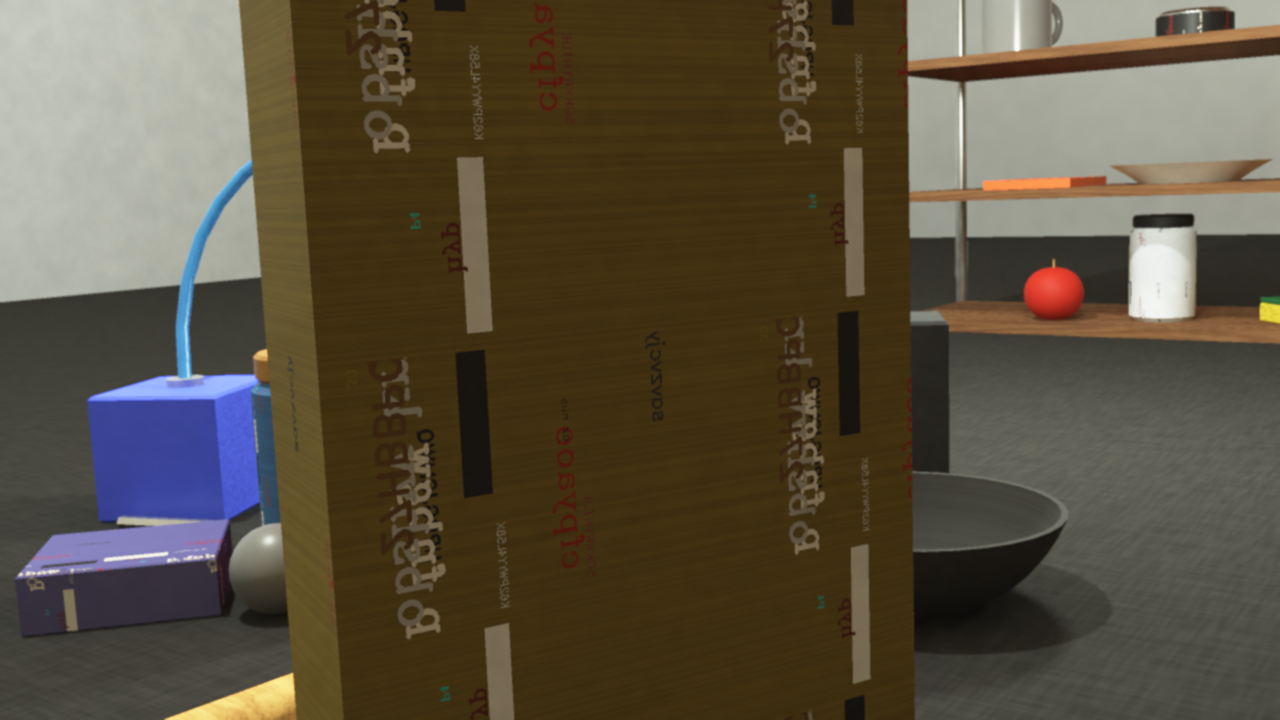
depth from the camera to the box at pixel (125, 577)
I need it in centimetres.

59.0 centimetres

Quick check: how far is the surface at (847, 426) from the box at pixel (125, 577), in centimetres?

37.3 centimetres

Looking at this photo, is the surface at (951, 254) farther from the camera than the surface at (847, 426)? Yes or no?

Yes

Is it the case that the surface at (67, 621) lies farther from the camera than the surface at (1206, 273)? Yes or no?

No

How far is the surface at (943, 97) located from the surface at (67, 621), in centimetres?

373.6 centimetres

